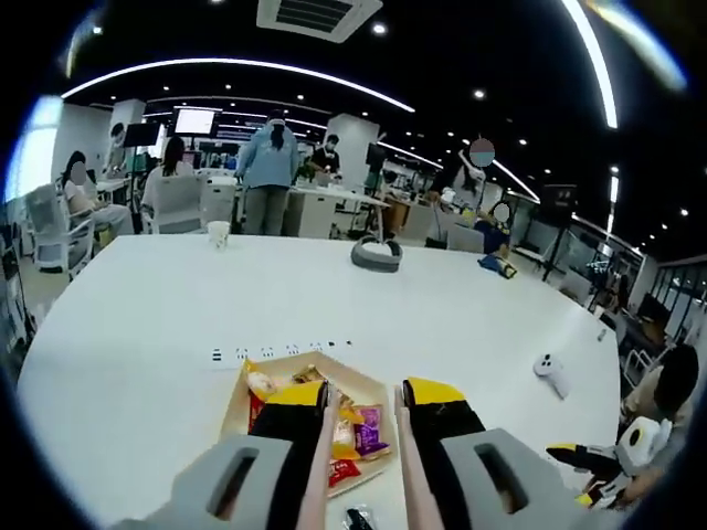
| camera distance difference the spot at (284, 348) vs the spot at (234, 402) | 14.5 centimeters |
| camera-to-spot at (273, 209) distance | 190.4 centimeters |
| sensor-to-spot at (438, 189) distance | 143.2 centimeters |
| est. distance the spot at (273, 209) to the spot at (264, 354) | 182.6 centimeters |
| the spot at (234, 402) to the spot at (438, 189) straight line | 155.8 centimeters |
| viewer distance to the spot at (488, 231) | 151.5 centimeters |
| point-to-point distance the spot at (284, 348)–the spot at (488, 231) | 163.3 centimeters |
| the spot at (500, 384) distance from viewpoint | 36.4 centimeters |
